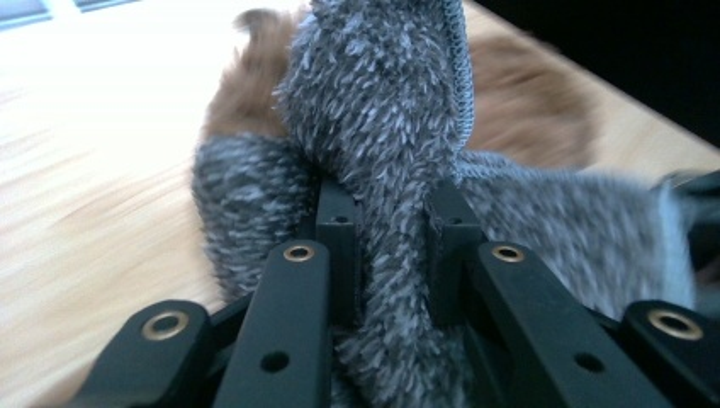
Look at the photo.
Prompt: the depth at the spot at (39, 318), in meters?
Response: approximately 0.186 m

Prompt: Give me the range from the camera to the spot at (534, 281). Answer in meters.
Response: approximately 0.069 m

Prompt: Quick sanity check: the spot at (138, 158) more than 0.6 m out from the camera? Answer yes or no.
Response: no

Prompt: What's the camera depth reading for the spot at (427, 131), in meters?
Response: approximately 0.098 m

